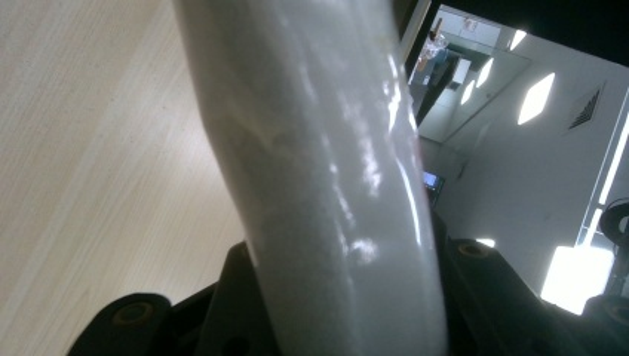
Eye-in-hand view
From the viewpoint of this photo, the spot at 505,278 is 6 cm away.
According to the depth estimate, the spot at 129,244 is 28 cm from the camera.
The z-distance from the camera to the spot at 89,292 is 26 cm.
